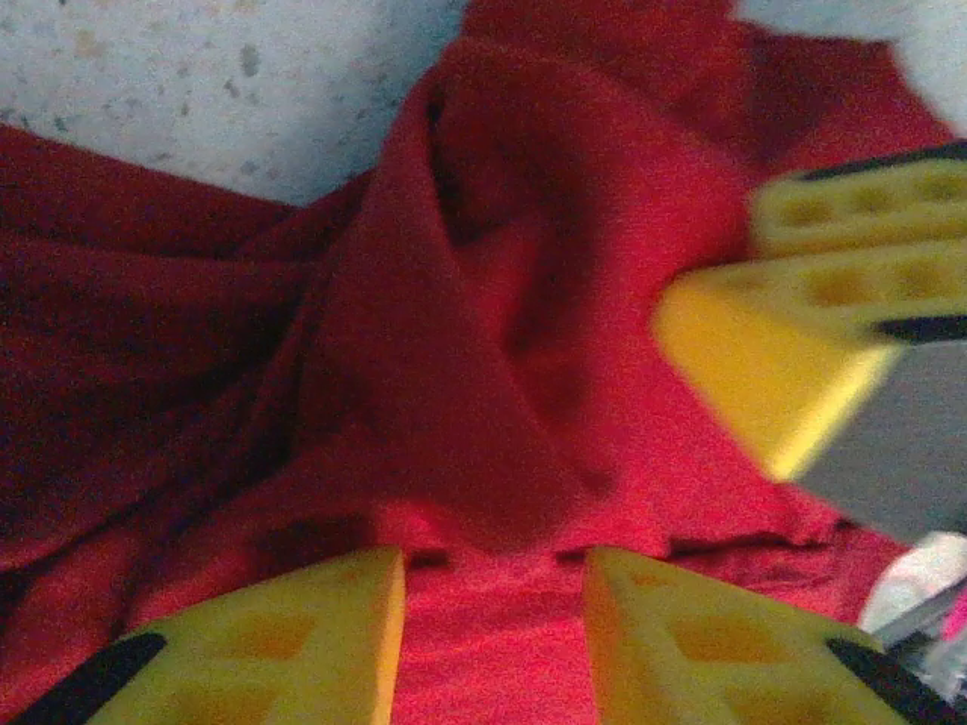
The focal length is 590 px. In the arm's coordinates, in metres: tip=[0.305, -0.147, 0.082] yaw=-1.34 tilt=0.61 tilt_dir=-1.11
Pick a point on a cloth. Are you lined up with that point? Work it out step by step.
Cloth: at (253, 388)
Spot straight below the gripper: (347, 430)
Gap right in the image ≈ -0.022 m
Gap up in the image ≈ 0.017 m
Image right, in the arm's axes = (cos(yaw), sin(yaw)) = (cos(-1.34), sin(-1.34)) = (0.229, -0.973)
Image up, in the arm's axes = (-sin(yaw), cos(yaw)) = (0.973, 0.229)
Move = gap right * image right + gap up * image up = -0.022 * (0.229, -0.973) + 0.017 * (0.973, 0.229) = (0.012, 0.025) m
Goal = tip + move = (0.305, -0.147) + (0.012, 0.025) = (0.317, -0.122) m
Length of the move = sqrt(0.012^2 + 0.025^2) = 0.028 m
Lined up (within 0.02 m)? 0.028 >= 0.02, so no
